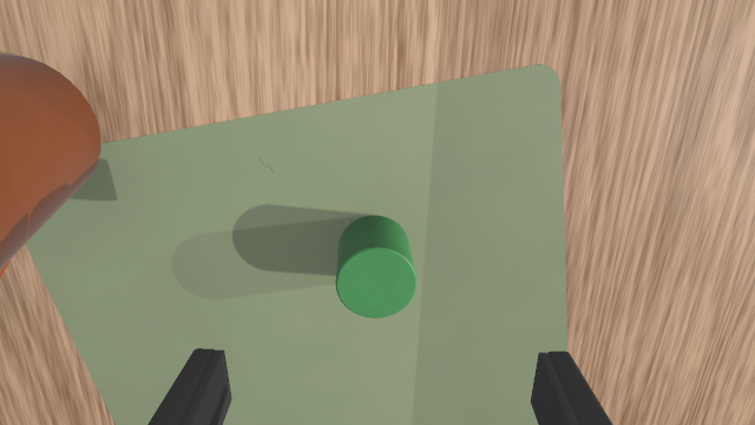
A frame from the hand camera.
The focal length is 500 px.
Getting the TCP in line with point (83, 142) takes 11.0 centimetres to the left and 3.8 centimetres up.
Centering the tool tip on the cylinder calls for a sideways translation of 0.2 centimetres to the left.
The approach-axis offset between the TCP and the cylinder is 6.7 centimetres.
To bring the tool in line with point (409, 393), nudge it right.
I need to move sideways to line up with point (649, 354), and the move is 13.7 centimetres to the right.
The axial distance from the jaws to point (409, 393) is 9.8 centimetres.
